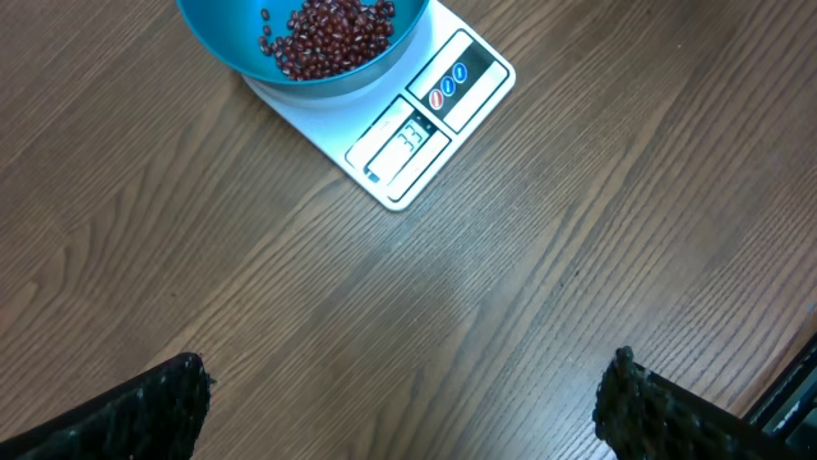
Q: Relative move from jaws to the white scale at pixel (x=389, y=129)? (in centimetres) Answer in a sentence.
A: 1.5 centimeters to the left, 0.1 centimeters up and 25.5 centimeters forward to get there.
Q: How far across, left or right, is the blue bowl at pixel (x=225, y=21) from the jaws? (in centimetres) Tell me briefly.
A: Roughly 13.1 centimeters to the left.
Q: Estimate the distance from the camera to the blue bowl at pixel (x=225, y=21). (in centimetres) Answer in a sentence.
A: I'd say 29.2 centimeters.
Q: Using the camera on my hand, how far up or down is the blue bowl at pixel (x=225, y=21) from where I point? (in centimetres) Tell me briefly.
A: Roughly 7.7 centimeters up.
